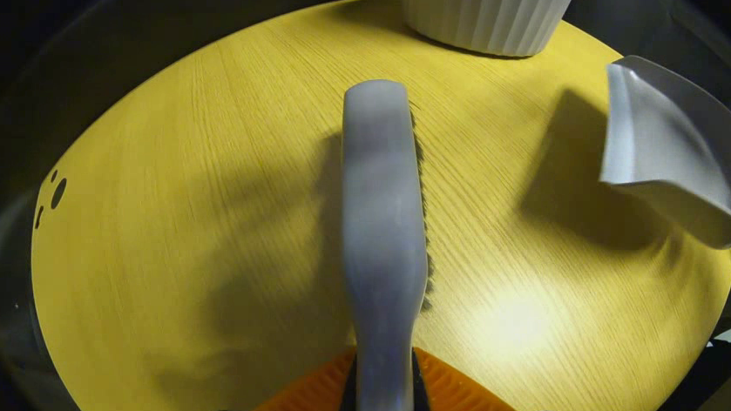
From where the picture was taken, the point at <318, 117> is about 0.159 meters away.
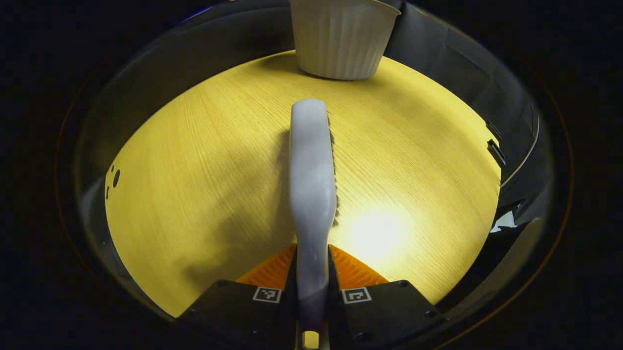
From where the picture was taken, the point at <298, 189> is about 0.100 meters away.
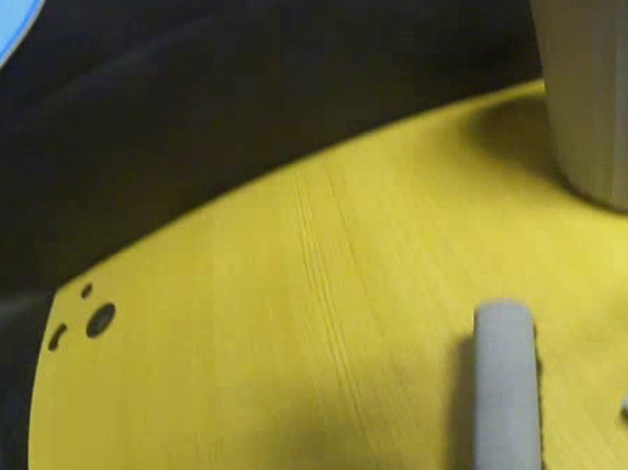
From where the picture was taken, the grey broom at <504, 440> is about 0.147 meters away.
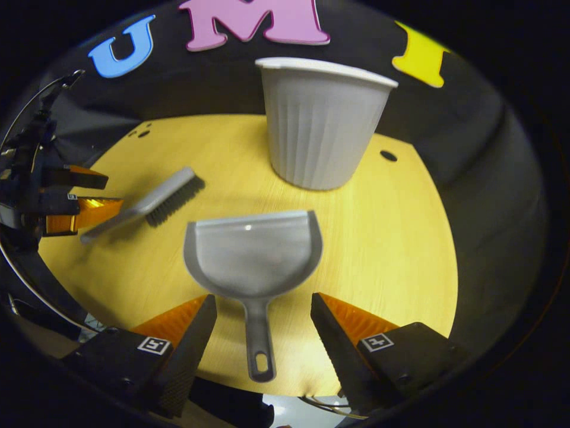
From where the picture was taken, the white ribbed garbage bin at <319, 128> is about 0.221 meters away.
